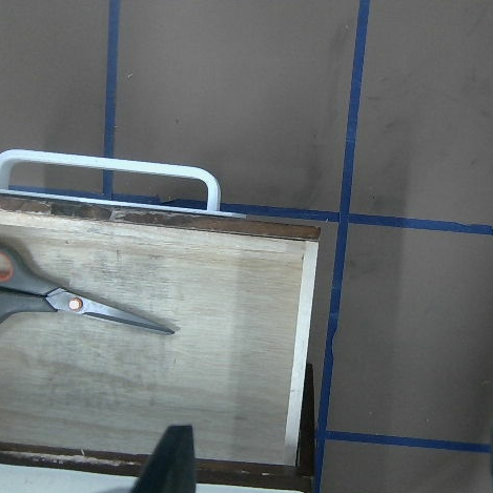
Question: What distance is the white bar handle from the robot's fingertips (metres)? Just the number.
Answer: 0.325

